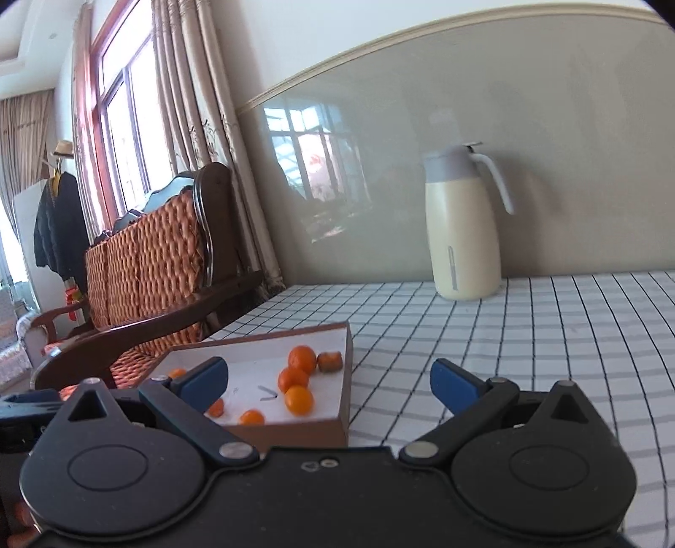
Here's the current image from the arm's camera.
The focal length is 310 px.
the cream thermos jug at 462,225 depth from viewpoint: 48.8 cm
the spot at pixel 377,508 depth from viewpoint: 4.2 cm
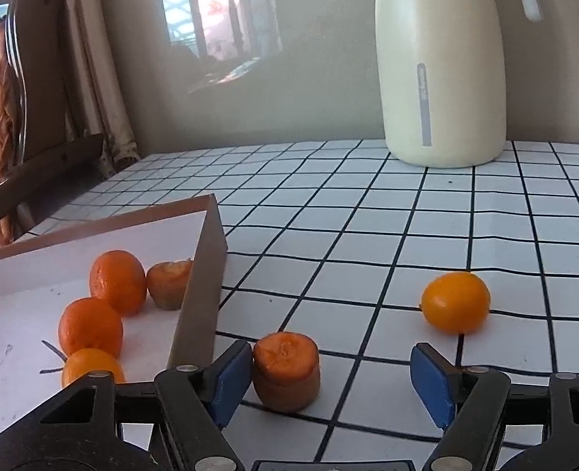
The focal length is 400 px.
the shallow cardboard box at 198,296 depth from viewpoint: 19.7 cm
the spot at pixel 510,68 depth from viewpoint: 40.2 cm
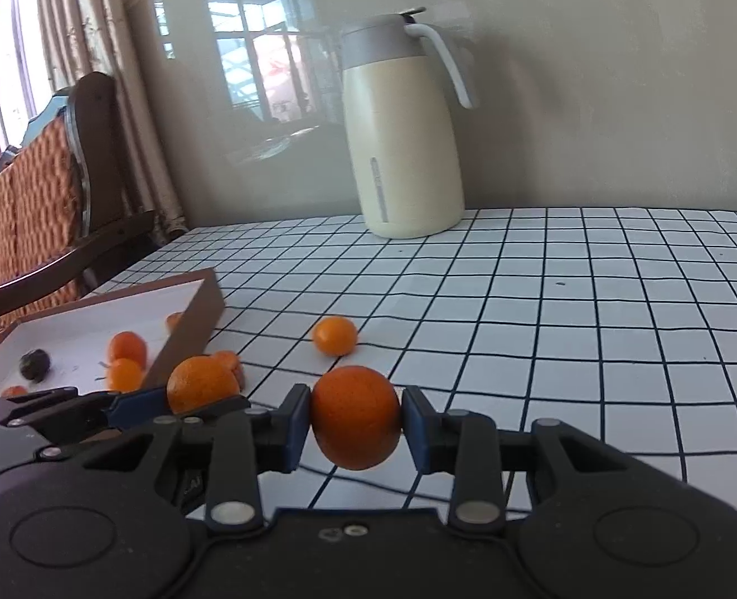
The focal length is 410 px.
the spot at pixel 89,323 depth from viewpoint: 42.7 cm
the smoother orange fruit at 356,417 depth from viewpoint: 12.1 cm
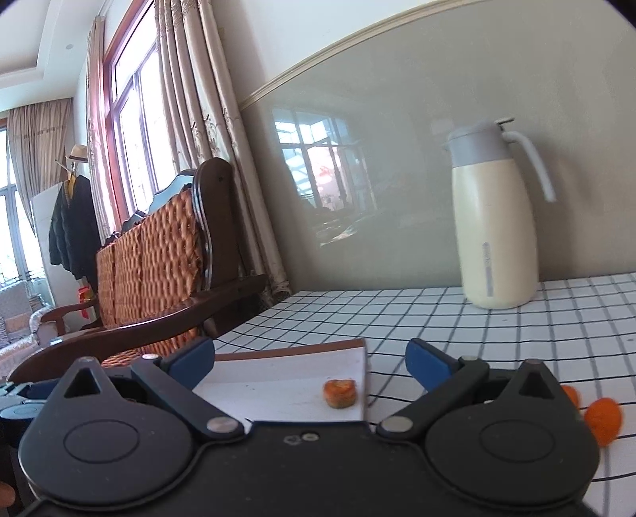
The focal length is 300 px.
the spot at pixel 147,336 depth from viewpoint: 50.3 cm
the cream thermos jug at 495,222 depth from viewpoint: 35.0 cm
